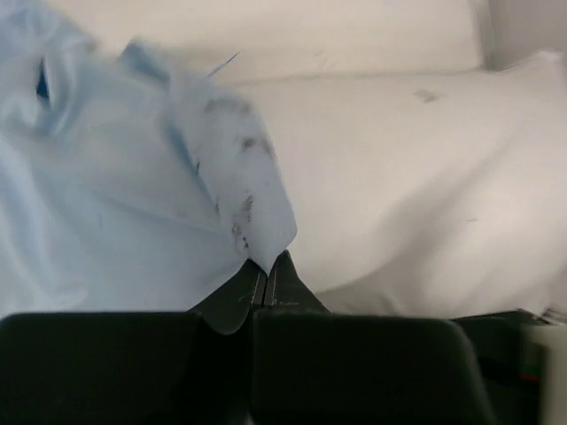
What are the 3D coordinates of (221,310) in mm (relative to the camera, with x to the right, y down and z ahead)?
(-15, 22, 81)

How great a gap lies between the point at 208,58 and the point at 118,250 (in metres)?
0.20

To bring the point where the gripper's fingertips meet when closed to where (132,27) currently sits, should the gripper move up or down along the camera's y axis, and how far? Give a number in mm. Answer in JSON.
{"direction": "up", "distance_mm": 176}

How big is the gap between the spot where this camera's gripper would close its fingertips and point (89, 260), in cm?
12.9

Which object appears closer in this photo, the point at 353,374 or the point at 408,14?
the point at 353,374

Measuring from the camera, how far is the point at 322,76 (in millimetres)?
379

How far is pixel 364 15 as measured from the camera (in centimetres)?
40.5

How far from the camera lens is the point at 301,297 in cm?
9.1

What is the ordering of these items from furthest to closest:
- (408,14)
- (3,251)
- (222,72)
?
1. (408,14)
2. (222,72)
3. (3,251)

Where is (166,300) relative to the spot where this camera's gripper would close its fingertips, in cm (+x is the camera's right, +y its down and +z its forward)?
(-6.5, 3.4, 5.9)

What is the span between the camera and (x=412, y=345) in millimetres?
32

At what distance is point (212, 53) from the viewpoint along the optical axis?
326mm

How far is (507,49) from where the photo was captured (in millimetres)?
561

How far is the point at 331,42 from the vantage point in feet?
1.27

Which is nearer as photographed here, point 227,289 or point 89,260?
point 227,289

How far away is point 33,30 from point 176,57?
10.5 centimetres

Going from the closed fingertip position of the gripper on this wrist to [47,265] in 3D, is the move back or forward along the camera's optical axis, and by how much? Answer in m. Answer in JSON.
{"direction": "forward", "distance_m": 0.058}

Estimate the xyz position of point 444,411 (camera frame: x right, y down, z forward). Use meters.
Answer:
(0.014, 0.016, 0.029)

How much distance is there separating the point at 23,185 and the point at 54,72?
0.09 m

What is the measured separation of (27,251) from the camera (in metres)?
0.21

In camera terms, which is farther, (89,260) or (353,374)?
(89,260)

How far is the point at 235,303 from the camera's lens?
8.6cm

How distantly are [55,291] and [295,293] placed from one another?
18.1cm

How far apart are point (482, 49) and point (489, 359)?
52.9cm

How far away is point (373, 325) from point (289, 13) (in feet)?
1.28

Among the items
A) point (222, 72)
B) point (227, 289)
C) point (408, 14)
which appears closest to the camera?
point (227, 289)

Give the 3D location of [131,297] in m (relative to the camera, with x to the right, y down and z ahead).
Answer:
(-0.092, 0.050, 0.209)
